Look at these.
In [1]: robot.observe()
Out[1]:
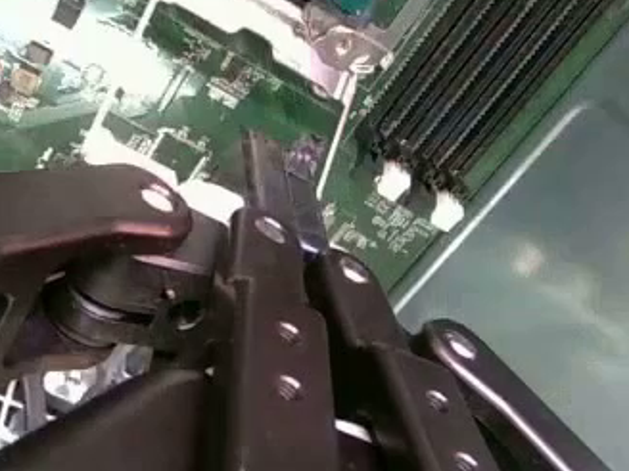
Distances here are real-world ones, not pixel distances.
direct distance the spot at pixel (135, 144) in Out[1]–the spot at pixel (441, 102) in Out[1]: 3.6 inches.
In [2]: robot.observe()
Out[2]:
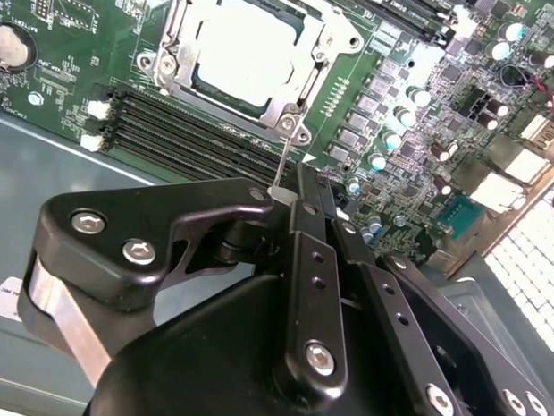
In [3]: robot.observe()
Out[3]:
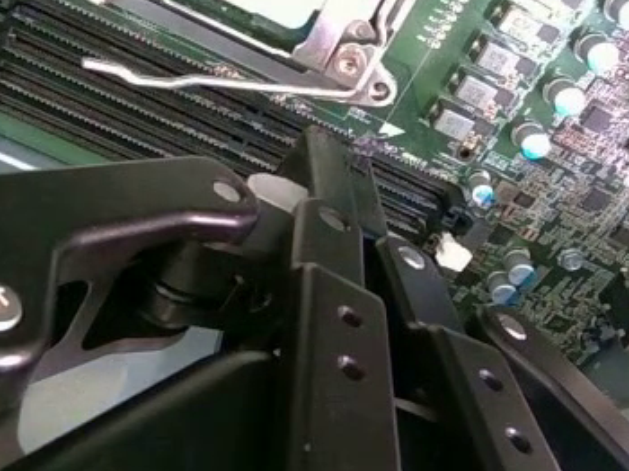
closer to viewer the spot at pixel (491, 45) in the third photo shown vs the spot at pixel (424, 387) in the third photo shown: The spot at pixel (424, 387) in the third photo shown.
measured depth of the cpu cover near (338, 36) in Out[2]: 6.9 inches.
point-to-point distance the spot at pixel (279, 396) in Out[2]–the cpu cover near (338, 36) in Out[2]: 6.6 inches.
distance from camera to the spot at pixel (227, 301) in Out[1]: 3.8 inches.
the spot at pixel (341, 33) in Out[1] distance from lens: 8.5 inches.
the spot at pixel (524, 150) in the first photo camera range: 9.6 inches.
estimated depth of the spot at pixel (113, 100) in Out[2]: 7.3 inches.
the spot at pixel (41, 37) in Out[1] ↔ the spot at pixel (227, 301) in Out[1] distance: 5.5 inches.
